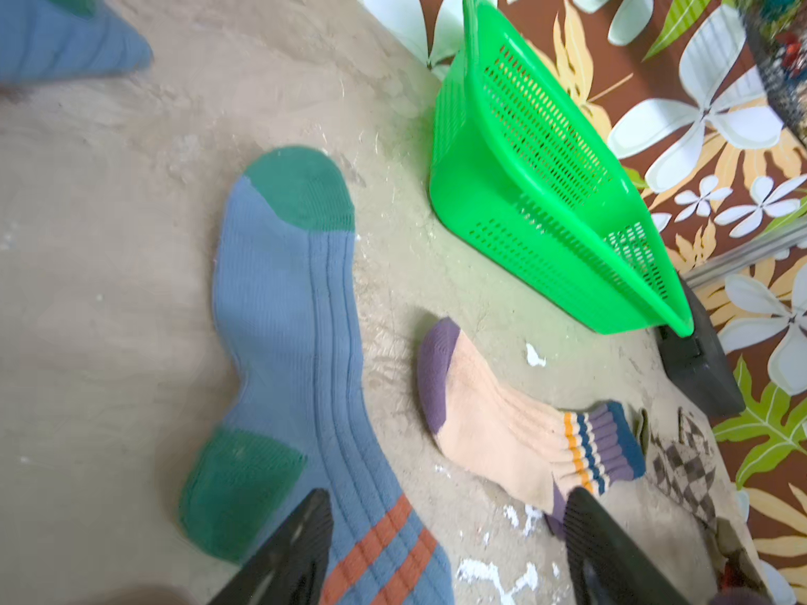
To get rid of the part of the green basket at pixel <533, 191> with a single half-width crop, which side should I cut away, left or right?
right
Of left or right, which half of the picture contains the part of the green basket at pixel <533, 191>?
right
